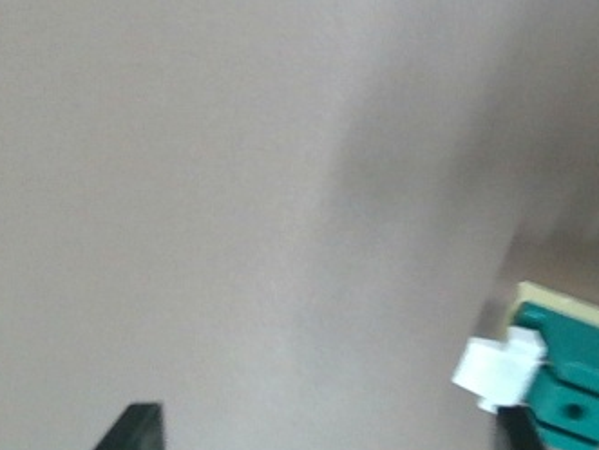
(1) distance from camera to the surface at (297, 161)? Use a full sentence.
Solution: Measured from the camera, the surface at (297, 161) is 29.7cm away.
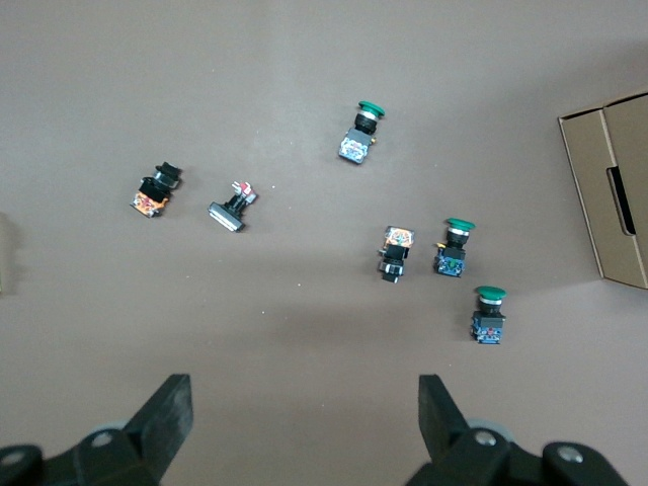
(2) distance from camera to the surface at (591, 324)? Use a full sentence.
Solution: Measured from the camera, the surface at (591, 324) is 57.5cm away.
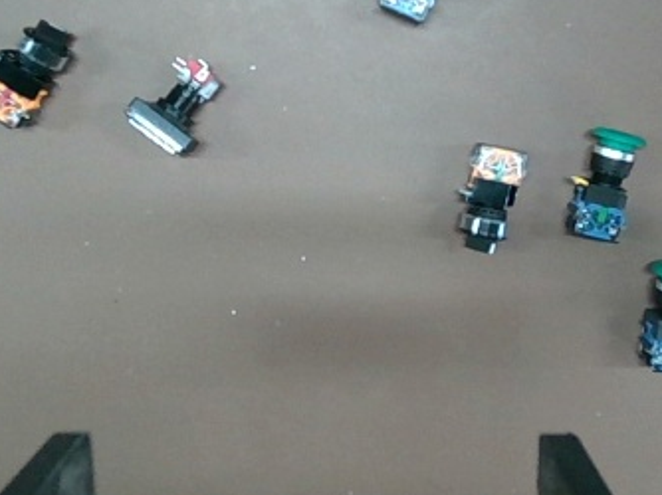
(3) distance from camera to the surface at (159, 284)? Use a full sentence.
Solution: Measured from the camera, the surface at (159, 284) is 58.3cm away.
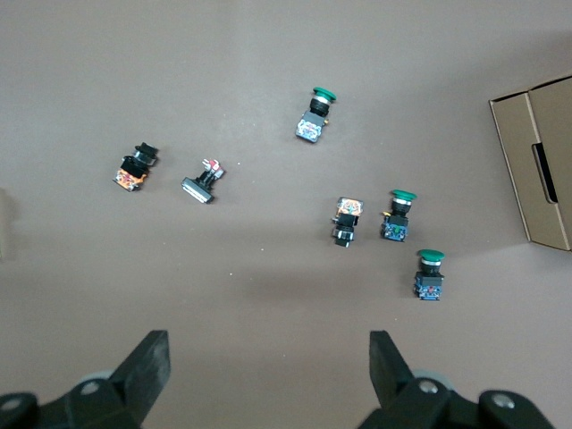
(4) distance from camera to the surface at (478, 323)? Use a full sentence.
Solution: Measured from the camera, the surface at (478, 323) is 58.6cm away.
